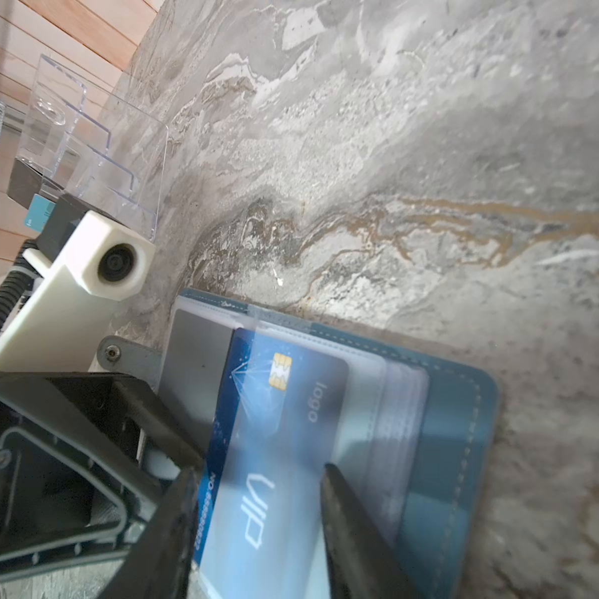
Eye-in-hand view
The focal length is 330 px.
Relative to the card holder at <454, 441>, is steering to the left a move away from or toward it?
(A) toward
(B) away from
(B) away from
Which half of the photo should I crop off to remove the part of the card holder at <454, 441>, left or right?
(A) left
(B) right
(B) right
